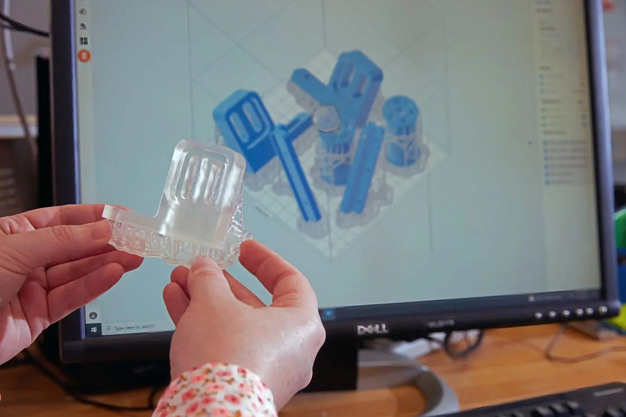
Quick one: depth of the translucent 3d printed part at (189, 209)? Give it in mm. Leave out the unit.
370
What's the grasp width for the translucent 3d printed part at (189, 209)? Give it in mm. Leave out the unit.
75
